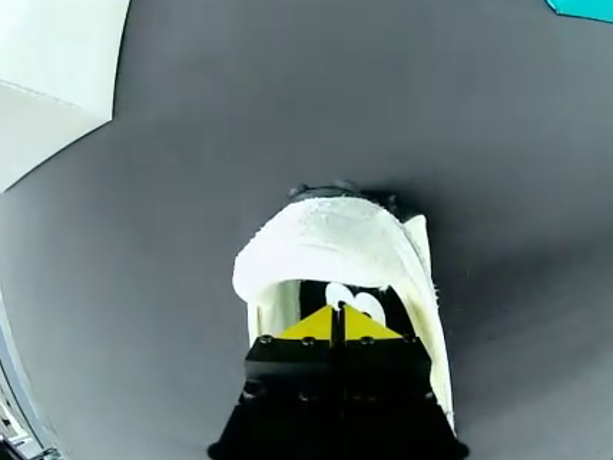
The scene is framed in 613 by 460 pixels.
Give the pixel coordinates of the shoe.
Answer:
[340, 244]

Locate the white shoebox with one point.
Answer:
(45, 29)

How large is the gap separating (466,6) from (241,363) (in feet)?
1.046

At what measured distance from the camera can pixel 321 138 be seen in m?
0.186

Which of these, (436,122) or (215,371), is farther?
(215,371)

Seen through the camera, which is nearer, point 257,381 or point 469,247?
point 257,381

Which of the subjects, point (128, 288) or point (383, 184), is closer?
point (383, 184)

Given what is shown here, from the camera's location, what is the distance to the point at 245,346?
20.9 centimetres

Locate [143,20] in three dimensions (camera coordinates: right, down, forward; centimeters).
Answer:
(-17.6, -20.4, 21.9)

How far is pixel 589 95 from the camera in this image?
0.134 metres

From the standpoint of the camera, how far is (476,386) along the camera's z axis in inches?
6.76

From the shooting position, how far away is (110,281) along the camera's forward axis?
0.241m

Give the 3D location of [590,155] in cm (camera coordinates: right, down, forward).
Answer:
(20.4, -4.8, 14.0)

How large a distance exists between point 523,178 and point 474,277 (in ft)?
0.239

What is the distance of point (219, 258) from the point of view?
208 mm

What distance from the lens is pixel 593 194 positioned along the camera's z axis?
14.1 cm

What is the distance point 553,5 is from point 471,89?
0.127 m

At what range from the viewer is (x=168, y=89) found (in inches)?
8.37

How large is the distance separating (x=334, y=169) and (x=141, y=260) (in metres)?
0.176
